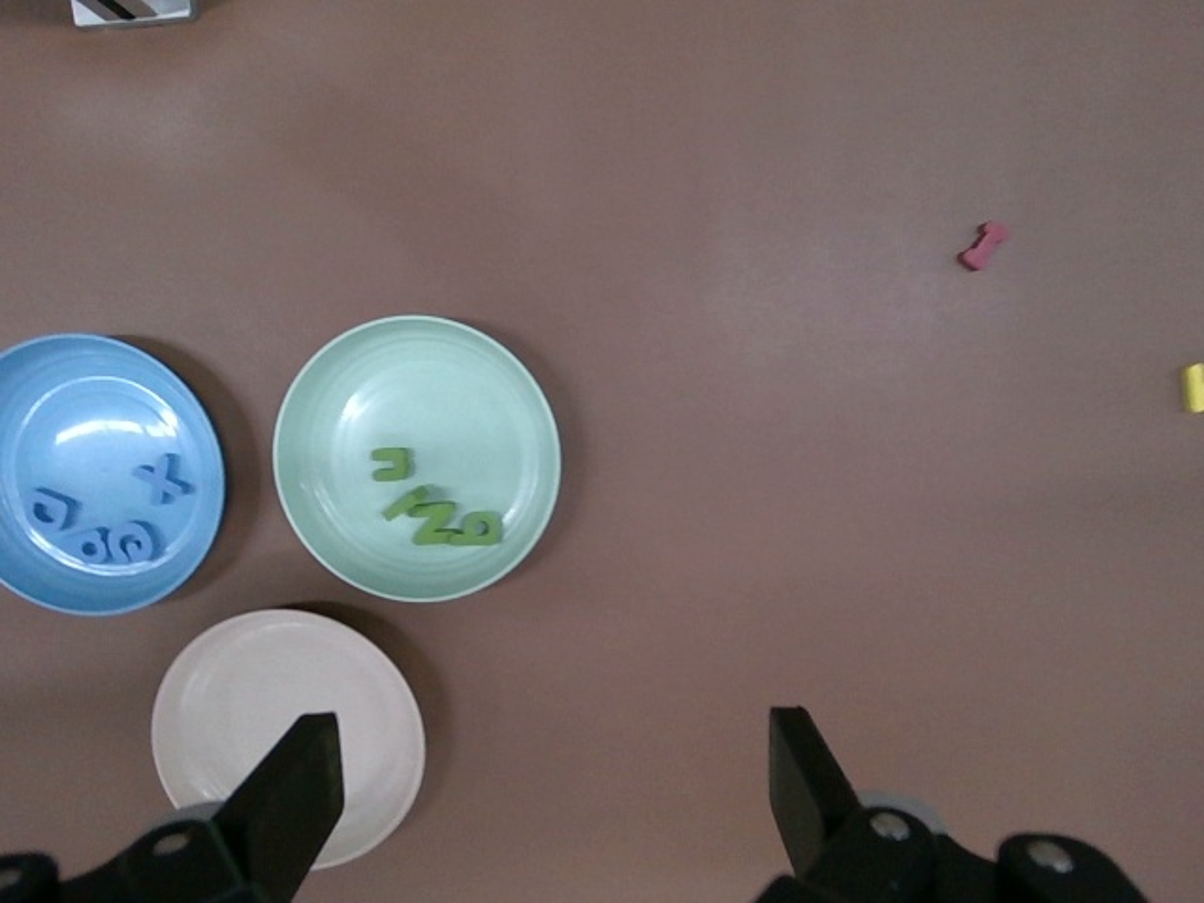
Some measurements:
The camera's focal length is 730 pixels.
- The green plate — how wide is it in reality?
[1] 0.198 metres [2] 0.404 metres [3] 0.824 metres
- 1
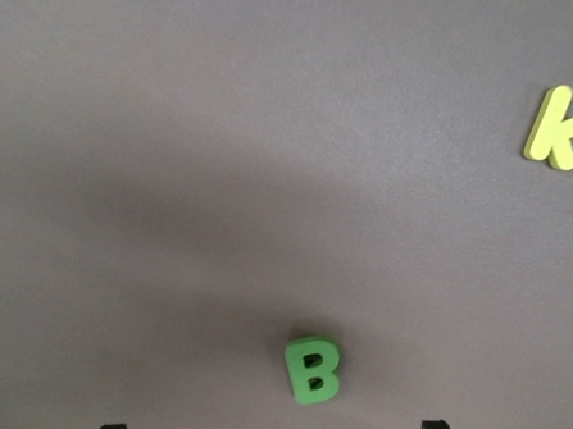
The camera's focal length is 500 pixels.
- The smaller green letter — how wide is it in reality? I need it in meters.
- 0.022 metres
